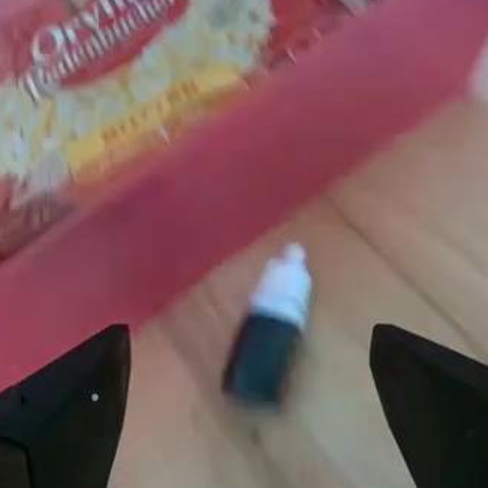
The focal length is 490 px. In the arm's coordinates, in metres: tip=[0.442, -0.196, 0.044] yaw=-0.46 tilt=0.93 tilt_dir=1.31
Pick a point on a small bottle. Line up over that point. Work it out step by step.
Small bottle: pixel (271, 328)
Spot straight below the gripper: (270, 382)
Offset right in the picture ≈ 0.002 m
Offset up in the picture ≈ 0.014 m
Picture right, in the arm's axes = (cos(yaw), sin(yaw)) = (cos(-0.46), sin(-0.46)) = (0.896, -0.444)
Picture up, in the arm's axes = (-sin(yaw), cos(yaw)) = (0.444, 0.896)
Move = offset right * picture right + offset up * picture up = 0.002 * (0.896, -0.444) + 0.014 * (0.444, 0.896) = (0.008, 0.012) m
Target = tip + move = (0.442, -0.196) + (0.008, 0.012) = (0.450, -0.184) m
Distance to move = sqrt(0.008^2 + 0.012^2) = 0.014 m
Lined up before the move (within 0.02 m)? 0.014 < 0.02, so yes
